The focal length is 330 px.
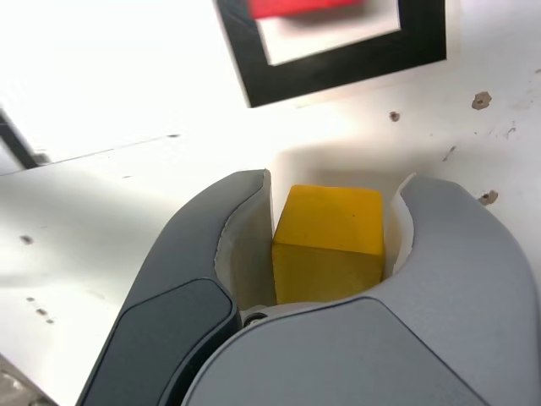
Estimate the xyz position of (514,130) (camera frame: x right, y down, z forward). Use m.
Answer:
(0.119, -0.035, 0.158)

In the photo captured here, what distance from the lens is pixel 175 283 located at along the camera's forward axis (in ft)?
0.25

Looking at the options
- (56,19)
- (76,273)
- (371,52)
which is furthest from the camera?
(76,273)

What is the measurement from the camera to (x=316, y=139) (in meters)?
0.18

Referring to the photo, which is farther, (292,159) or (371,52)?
(292,159)

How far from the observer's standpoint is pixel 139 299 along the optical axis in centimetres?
7.3

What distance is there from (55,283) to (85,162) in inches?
6.63

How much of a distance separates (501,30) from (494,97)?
2.8 centimetres

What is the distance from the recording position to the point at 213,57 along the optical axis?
170 millimetres

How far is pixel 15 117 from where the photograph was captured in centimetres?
22.1

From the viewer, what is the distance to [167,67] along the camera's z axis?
17.9cm

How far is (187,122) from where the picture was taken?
19.5cm

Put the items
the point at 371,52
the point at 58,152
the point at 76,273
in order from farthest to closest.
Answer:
the point at 76,273, the point at 58,152, the point at 371,52

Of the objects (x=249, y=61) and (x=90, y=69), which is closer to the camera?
(x=249, y=61)

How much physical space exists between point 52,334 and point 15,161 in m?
0.25

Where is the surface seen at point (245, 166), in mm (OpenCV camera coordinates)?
(-14, -23, 202)

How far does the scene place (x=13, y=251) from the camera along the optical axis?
0.31 meters

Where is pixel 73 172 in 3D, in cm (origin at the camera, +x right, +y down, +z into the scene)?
(-14.1, -2.2, 23.7)

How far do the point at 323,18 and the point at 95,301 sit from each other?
12.71 inches

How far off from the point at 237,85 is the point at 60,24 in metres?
0.10

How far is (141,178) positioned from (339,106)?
13.9cm

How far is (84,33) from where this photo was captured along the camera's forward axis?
0.585ft

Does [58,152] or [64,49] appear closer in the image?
[64,49]
